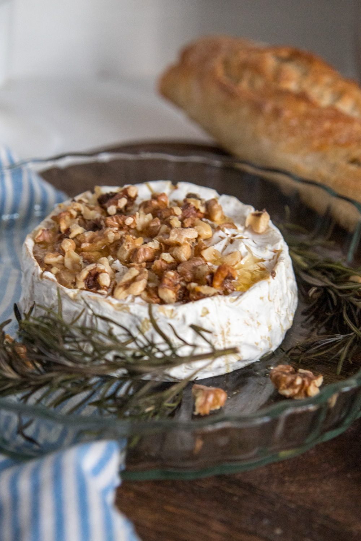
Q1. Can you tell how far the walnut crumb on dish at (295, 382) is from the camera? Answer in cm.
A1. 32.8 cm

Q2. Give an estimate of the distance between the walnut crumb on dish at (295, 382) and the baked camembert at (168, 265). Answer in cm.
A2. 6.8 cm

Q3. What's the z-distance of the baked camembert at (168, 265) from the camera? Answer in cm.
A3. 34.1 cm

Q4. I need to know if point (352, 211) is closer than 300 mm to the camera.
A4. nope

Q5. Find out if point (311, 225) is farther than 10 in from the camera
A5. yep

